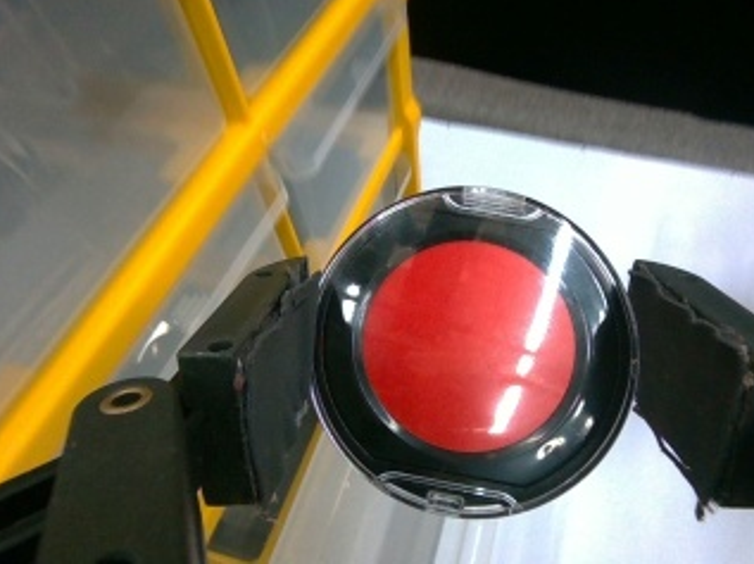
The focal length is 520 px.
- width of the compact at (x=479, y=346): 5.3 cm
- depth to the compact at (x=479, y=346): 8.7 cm
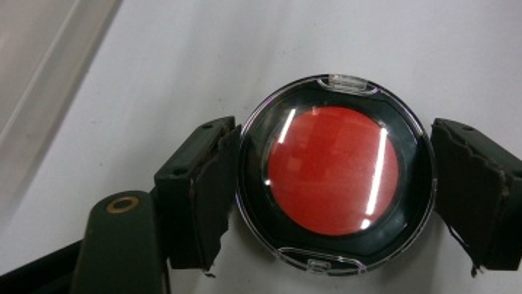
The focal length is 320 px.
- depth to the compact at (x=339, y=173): 8.5 cm
